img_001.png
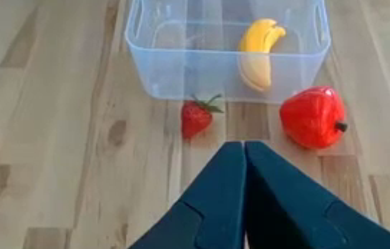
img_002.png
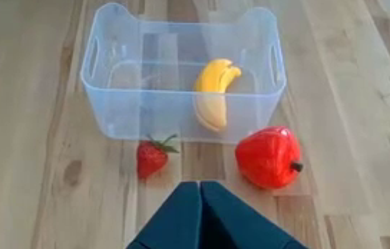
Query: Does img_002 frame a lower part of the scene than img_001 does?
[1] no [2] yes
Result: 1
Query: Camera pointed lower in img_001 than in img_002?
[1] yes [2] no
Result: 1
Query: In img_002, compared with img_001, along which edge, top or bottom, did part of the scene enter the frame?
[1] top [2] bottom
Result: 1
